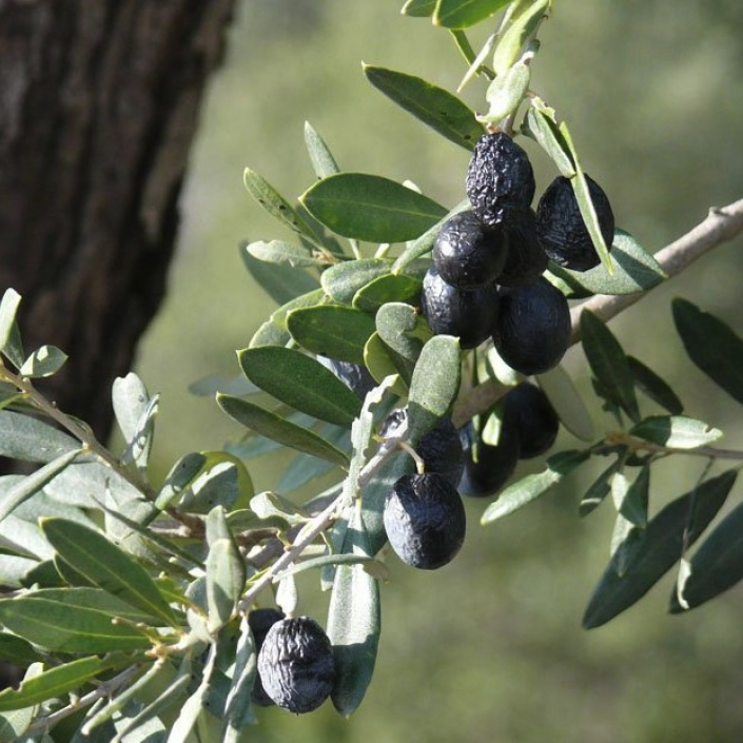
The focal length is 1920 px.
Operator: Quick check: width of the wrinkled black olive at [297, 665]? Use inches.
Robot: Around 0.7 inches across.
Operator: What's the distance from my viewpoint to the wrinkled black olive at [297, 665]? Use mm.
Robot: Depth: 363 millimetres.
